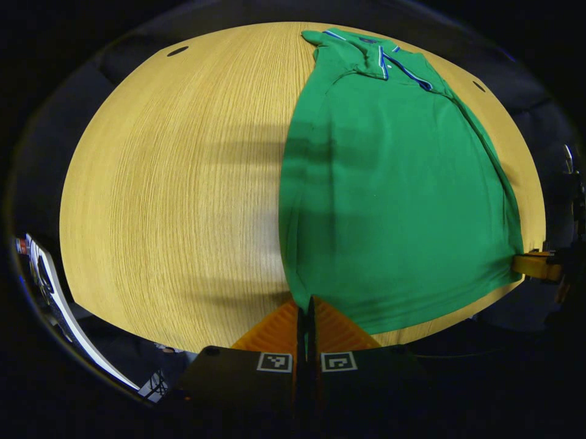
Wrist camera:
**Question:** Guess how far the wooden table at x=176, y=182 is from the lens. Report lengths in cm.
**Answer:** 15.2 centimeters

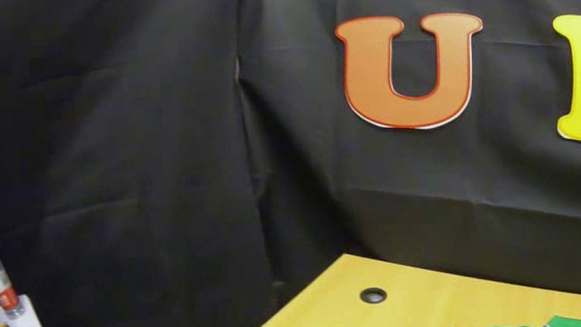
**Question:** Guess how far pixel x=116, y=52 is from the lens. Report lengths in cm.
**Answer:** 59.9 centimeters

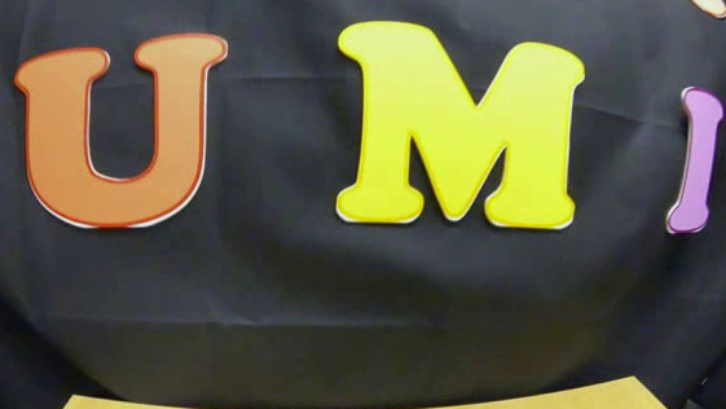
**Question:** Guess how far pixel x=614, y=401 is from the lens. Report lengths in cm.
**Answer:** 56.1 centimeters

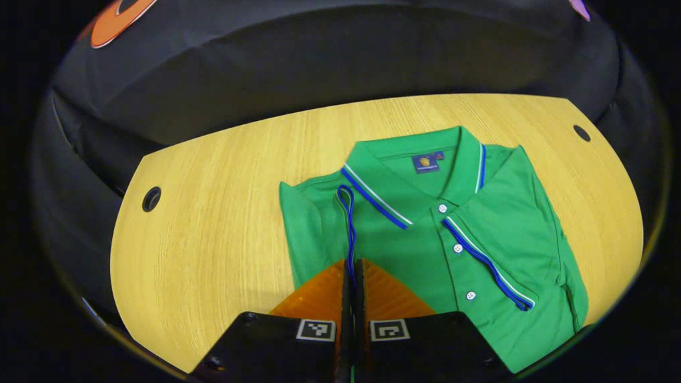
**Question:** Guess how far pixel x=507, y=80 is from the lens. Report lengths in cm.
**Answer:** 24.7 centimeters

